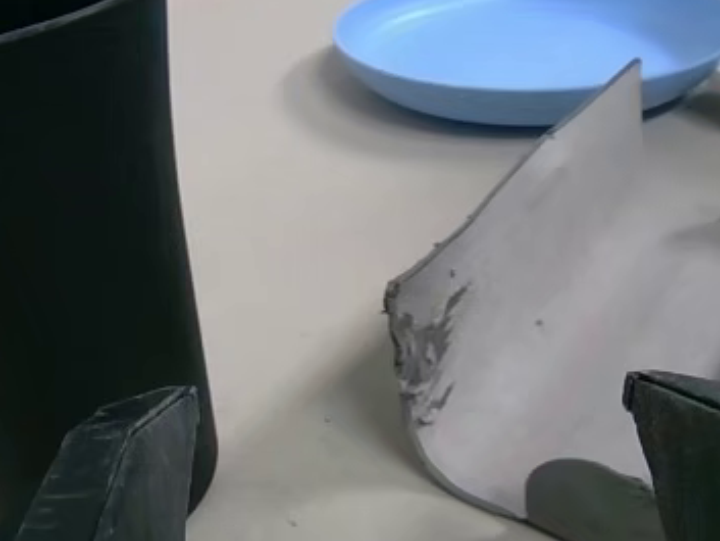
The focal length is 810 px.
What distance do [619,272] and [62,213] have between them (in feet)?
0.56

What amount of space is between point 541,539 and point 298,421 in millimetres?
65

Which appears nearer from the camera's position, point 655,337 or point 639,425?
point 639,425

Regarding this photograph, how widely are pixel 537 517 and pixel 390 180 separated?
16.5 cm

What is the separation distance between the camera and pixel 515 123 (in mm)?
320

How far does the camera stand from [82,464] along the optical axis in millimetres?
73

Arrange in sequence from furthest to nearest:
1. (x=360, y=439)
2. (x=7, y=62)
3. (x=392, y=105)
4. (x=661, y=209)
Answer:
(x=392, y=105) → (x=661, y=209) → (x=360, y=439) → (x=7, y=62)

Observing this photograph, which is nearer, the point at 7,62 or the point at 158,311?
the point at 7,62

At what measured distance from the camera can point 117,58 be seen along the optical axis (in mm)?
120

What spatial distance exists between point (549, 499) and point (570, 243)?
96mm

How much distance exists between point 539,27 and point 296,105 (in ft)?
0.47

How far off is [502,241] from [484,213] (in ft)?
0.07

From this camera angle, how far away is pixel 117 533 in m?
0.07

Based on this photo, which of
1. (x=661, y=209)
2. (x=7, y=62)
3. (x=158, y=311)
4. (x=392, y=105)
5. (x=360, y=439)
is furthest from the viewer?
(x=392, y=105)

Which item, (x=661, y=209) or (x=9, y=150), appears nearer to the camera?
(x=9, y=150)

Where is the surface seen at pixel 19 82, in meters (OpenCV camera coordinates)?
(-0.046, -0.025, 0.107)

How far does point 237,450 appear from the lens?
0.19 m

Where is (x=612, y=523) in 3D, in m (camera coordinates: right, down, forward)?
(0.046, 0.046, 0.145)

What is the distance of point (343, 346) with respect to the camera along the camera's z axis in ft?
0.72

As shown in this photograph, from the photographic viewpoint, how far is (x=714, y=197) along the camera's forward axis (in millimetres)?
269

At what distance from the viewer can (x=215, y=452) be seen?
0.606 ft

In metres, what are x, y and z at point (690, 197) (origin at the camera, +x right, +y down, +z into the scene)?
(0.110, -0.024, 0.272)

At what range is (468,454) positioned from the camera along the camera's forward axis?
18.2 centimetres
